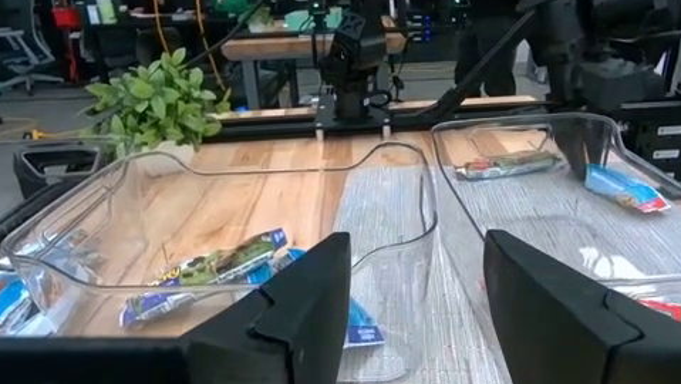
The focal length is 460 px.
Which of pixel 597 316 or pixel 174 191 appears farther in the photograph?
pixel 174 191

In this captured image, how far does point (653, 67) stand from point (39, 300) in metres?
0.623

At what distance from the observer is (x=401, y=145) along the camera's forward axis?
0.688 m

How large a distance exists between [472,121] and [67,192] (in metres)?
0.590

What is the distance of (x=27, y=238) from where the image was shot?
1.688ft

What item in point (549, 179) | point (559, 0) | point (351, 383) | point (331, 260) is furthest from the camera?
point (549, 179)

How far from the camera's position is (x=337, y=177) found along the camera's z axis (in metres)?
0.601

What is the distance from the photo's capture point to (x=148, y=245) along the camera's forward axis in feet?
1.591

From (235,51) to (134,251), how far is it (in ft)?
5.587

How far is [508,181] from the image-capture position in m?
0.554

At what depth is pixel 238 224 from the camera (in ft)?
1.674

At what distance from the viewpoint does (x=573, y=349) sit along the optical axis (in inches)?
2.55

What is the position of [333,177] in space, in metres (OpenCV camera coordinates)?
(-0.008, -0.020, 0.603)

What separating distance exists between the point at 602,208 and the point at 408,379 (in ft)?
1.018

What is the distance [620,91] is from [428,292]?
0.314 m

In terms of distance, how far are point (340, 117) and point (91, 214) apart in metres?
0.385

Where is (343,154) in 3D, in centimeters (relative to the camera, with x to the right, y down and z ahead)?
(0.6, -5.5, 67.5)

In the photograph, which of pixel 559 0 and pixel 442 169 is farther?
pixel 442 169

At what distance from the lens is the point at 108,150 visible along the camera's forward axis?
63.0 centimetres

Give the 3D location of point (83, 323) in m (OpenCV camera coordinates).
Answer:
(-0.202, 0.103, 0.383)

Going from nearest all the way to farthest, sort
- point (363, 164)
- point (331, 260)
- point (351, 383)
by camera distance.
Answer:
point (331, 260) → point (351, 383) → point (363, 164)

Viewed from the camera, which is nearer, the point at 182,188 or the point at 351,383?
the point at 351,383

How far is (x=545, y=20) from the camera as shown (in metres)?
0.482
